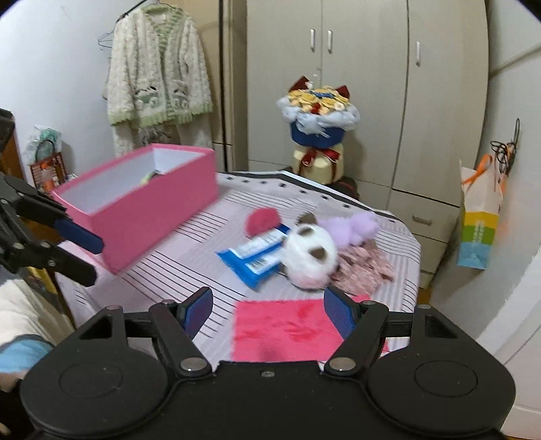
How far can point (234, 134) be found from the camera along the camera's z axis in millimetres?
1336

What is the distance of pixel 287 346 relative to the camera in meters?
0.256

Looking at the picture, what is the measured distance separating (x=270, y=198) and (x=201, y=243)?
0.644 ft

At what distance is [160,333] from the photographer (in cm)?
7.2

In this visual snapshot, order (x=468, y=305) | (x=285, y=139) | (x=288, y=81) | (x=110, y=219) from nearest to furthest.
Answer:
(x=110, y=219) → (x=468, y=305) → (x=288, y=81) → (x=285, y=139)

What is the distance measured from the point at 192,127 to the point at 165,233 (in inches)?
42.66

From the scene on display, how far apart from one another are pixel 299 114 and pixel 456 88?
655mm

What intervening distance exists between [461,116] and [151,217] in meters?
1.079

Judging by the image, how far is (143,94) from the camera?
0.930 m

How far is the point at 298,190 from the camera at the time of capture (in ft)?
1.915

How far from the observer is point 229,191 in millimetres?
564

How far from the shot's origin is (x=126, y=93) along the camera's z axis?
2.835 feet

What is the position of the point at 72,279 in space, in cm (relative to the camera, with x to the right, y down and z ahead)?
(-14.6, 3.4, 14.6)

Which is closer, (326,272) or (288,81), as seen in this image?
(326,272)

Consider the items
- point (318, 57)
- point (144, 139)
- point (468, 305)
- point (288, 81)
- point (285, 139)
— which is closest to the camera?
point (468, 305)

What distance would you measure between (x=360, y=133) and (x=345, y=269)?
81.0cm

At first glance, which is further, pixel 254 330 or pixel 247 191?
pixel 247 191

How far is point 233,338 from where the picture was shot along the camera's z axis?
0.265 m

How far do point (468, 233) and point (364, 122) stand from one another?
61.1cm

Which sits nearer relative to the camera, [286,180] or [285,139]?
[286,180]

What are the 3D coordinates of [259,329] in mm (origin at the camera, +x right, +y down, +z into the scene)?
(-9, 109, 276)

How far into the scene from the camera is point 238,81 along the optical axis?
119.6cm

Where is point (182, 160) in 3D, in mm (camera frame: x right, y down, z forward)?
(-190, -164, 527)
